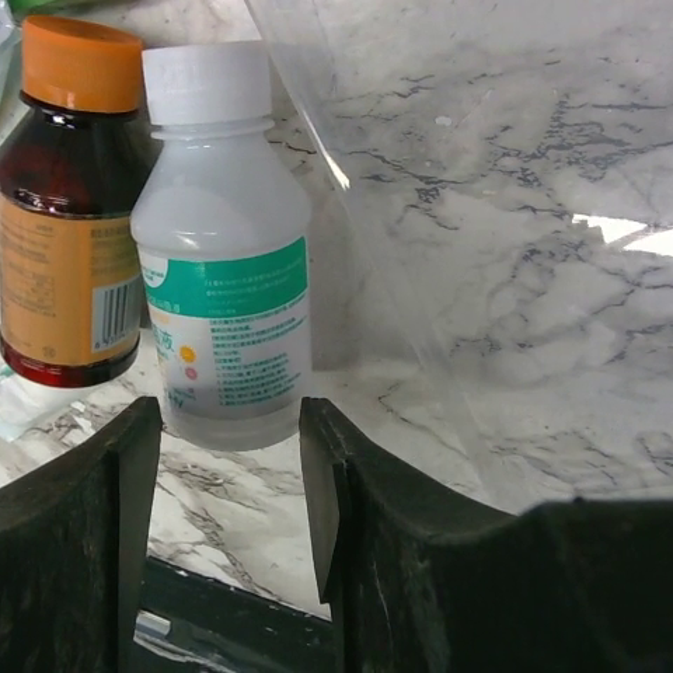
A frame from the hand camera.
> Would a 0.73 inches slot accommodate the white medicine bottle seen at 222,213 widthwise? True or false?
False
